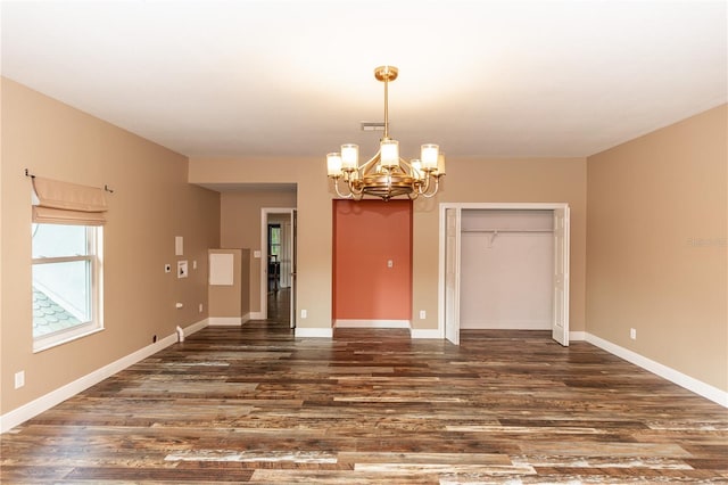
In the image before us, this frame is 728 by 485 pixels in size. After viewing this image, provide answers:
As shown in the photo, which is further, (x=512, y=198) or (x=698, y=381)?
(x=512, y=198)

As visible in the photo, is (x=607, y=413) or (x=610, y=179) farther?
(x=610, y=179)

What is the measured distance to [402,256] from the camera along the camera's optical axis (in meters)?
6.50

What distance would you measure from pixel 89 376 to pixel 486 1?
4522 millimetres

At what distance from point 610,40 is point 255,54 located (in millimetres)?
2217

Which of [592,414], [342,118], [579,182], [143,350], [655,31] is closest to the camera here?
[655,31]

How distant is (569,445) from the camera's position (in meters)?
2.67

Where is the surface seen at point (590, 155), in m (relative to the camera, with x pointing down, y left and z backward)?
(-1.24, -3.24, -5.38)

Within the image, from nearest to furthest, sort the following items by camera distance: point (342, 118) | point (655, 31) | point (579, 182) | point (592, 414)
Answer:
point (655, 31)
point (592, 414)
point (342, 118)
point (579, 182)

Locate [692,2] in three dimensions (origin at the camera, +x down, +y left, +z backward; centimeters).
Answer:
(-122, -167, -191)

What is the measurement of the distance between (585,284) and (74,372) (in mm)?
6332

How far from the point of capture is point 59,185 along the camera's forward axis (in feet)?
10.6

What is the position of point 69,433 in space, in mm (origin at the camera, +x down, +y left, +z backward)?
(1420, 2191, -2807)

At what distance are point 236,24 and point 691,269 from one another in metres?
4.50

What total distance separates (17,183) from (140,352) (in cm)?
238

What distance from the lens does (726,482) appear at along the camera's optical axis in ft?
7.48

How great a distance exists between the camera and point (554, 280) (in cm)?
573

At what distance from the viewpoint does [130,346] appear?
4324mm

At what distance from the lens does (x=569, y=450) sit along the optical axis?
103 inches

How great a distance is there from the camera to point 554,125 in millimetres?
3986

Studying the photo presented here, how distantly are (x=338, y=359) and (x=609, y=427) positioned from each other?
111 inches

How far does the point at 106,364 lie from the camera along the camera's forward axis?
3924 millimetres

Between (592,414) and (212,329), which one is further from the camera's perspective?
(212,329)
